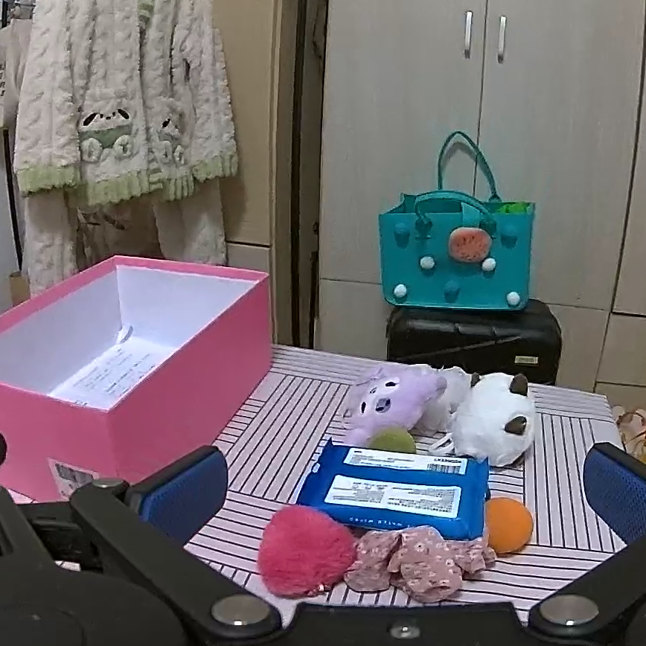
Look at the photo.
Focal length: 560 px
[request] From the camera, which is not to the right of the other, the purple plush or the orange ball?
[reply] the purple plush
[request] Would a robot be mistaken if it reported that the orange ball appears right of the blue wipes pack in the camera image?
[reply] no
[request] If you need the shorter item, which of the orange ball or the blue wipes pack should you not choose?
[reply] the blue wipes pack
